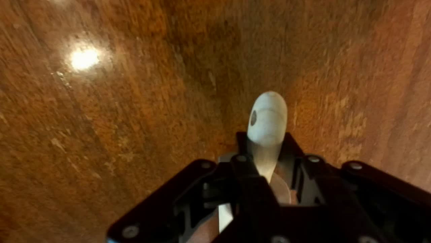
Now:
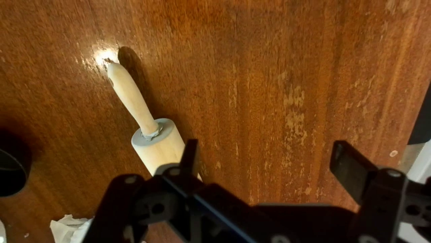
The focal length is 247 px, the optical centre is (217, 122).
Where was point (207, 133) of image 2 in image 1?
hidden
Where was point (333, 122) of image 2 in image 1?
[395, 148]
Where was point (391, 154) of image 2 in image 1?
out of view
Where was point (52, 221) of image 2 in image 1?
out of view
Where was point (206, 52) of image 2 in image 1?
[238, 86]
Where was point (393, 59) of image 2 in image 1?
out of view
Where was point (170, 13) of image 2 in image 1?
[181, 33]
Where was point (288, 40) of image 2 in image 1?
[356, 54]
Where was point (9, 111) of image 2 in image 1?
out of view
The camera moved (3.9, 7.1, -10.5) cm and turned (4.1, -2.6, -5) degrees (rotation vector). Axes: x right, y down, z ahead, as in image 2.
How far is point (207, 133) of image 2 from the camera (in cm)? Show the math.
In image 1: hidden, so can't triangulate
Depth by eye ≈ 35.9 cm
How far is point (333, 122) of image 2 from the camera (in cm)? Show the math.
In image 1: (395, 148)
Lens distortion: small
With the camera's turn undone = (395, 148) rotated by (-4.1, 2.6, 5) degrees = (411, 184)
Disparity in x = 411 − 333 = 78 px
Pixels from centre = 411 − 217 = 194 px
Depth = (focal length × move right − pixels from centre × move ahead) / disparity = (247 × 3.9 − 194 × (-10.5)) / 78 = (963.3 − (-2037)) / 78 = 3000.3 / 78 = 38.5 cm
